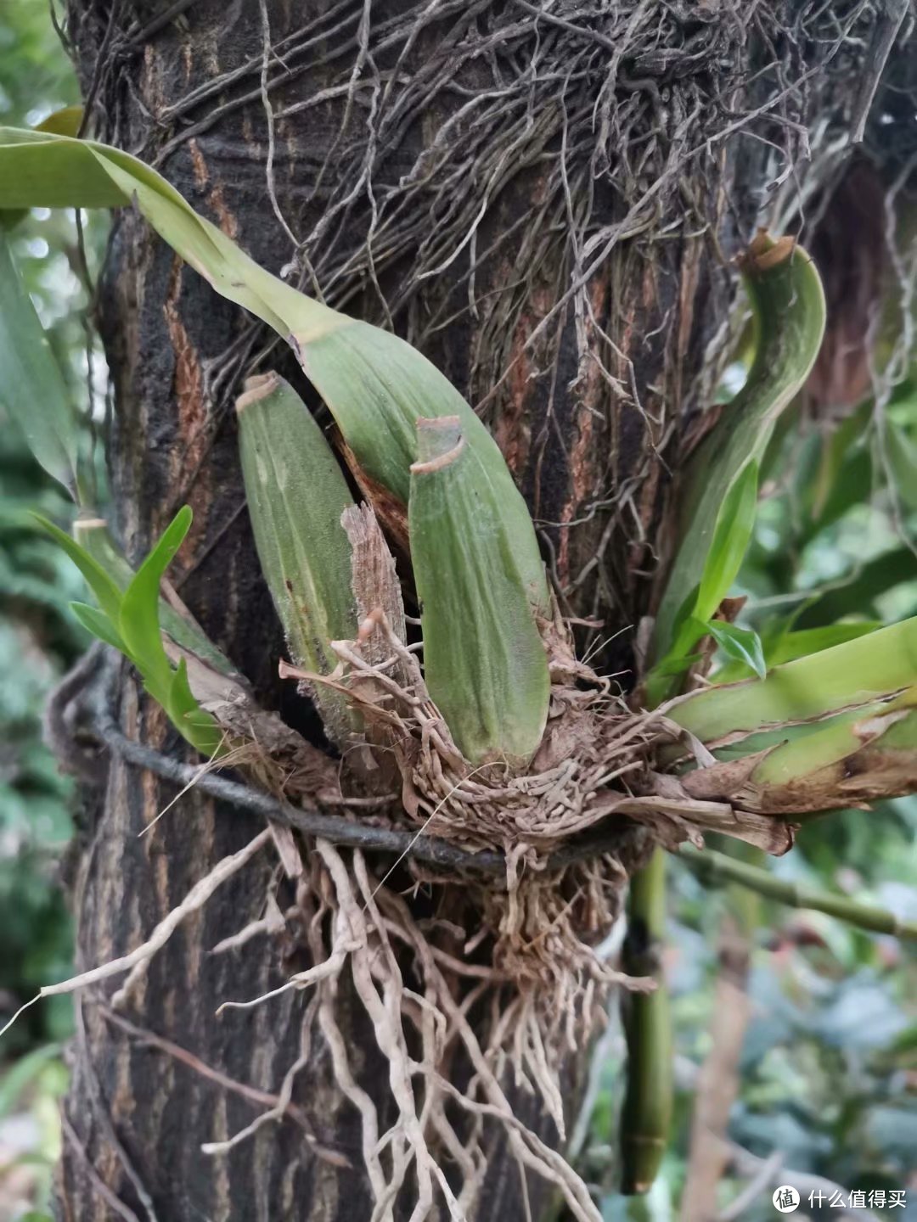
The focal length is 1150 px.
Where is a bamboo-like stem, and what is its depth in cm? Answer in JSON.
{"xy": [647, 1034], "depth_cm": 30.2}
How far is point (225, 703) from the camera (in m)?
0.216
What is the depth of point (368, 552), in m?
0.197
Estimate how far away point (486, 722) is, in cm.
20.2
